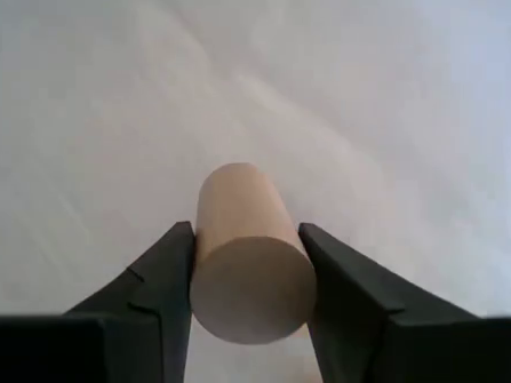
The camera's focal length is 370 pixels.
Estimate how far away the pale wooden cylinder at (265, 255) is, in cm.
8.5
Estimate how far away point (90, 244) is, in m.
0.261
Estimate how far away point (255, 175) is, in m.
0.123
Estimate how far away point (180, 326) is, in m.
0.075
